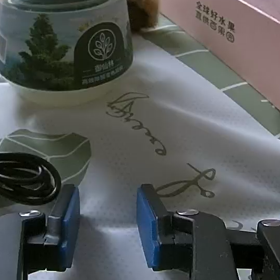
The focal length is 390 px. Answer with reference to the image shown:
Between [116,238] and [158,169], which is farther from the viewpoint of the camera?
[158,169]

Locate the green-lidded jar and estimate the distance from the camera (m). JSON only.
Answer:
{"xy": [65, 25], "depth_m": 0.189}

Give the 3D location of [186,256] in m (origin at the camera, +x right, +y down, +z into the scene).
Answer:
(0.013, 0.031, 0.099)

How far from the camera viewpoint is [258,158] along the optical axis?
0.627 ft

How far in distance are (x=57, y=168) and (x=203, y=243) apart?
4.23 inches

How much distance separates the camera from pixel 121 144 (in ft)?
0.641

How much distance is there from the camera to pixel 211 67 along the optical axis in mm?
258

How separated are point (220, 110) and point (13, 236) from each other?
0.520ft

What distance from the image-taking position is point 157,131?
20.3 cm

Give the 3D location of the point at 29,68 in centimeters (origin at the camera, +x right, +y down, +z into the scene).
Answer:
(-5.9, -3.8, 20.1)

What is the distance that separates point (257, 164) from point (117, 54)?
9.7 cm

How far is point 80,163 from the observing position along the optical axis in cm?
18.5

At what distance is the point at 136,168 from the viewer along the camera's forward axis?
184 millimetres

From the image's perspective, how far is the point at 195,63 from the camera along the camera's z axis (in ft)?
0.856

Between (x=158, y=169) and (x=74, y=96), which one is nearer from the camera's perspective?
(x=158, y=169)

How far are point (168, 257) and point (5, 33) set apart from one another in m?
0.156

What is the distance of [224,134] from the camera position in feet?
0.669

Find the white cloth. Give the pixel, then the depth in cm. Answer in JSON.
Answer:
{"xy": [156, 135], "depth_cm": 20.1}

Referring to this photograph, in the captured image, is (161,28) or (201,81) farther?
(161,28)
